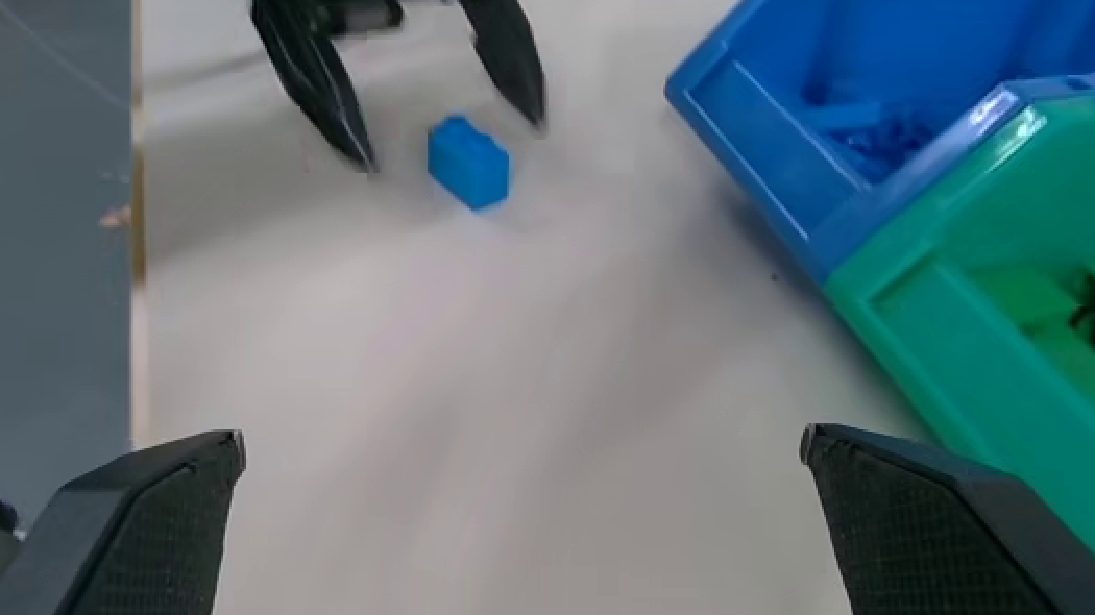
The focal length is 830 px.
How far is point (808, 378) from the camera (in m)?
0.244
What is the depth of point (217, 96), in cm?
34.5
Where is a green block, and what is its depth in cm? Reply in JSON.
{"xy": [1004, 417], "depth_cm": 18.9}
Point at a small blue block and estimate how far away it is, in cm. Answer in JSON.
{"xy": [470, 165], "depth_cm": 28.4}
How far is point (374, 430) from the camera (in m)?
0.226
